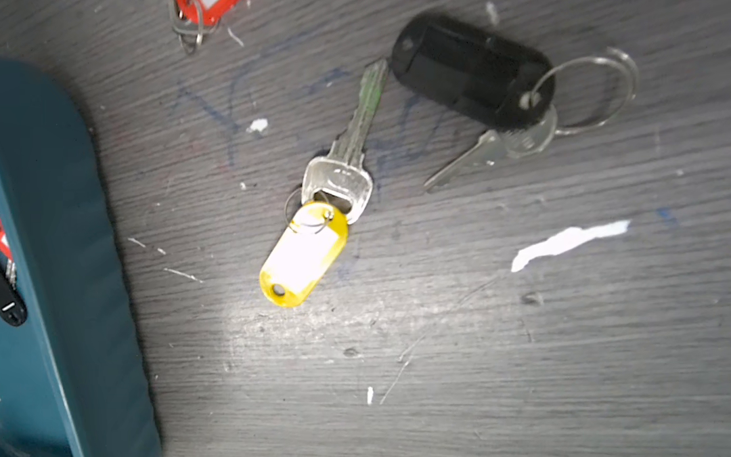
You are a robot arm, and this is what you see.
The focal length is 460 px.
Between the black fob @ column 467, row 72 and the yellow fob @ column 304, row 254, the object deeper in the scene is the yellow fob.
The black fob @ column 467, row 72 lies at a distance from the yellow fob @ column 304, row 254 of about 3.2 inches.
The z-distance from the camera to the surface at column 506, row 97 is 6.0 inches.
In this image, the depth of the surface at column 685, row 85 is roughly 6.0 inches.
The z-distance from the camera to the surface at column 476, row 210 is 6.7 inches.
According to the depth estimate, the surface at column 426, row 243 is 7.0 inches from the camera.
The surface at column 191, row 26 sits 6.6 inches from the camera.
